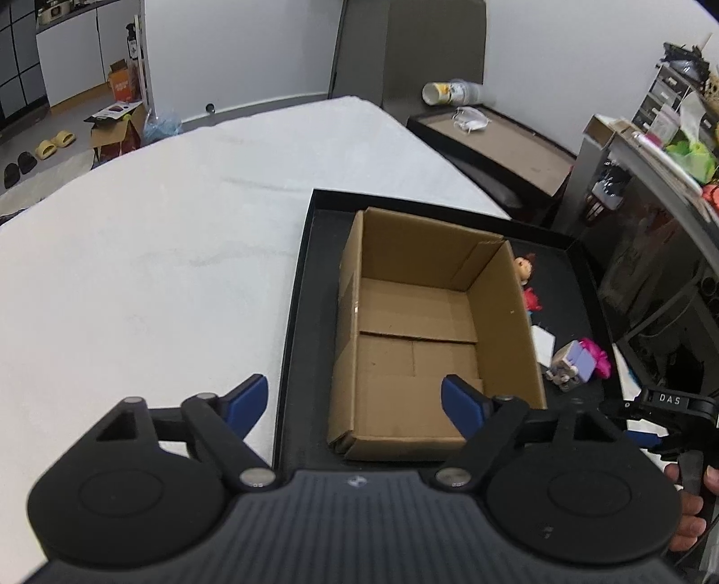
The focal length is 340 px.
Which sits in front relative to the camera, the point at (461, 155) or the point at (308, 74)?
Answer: point at (461, 155)
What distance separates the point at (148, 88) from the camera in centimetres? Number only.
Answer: 101.3
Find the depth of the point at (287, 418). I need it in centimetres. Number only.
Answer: 27.7
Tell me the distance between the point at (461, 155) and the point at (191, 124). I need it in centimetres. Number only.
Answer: 123.9
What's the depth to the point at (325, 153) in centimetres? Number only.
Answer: 51.5
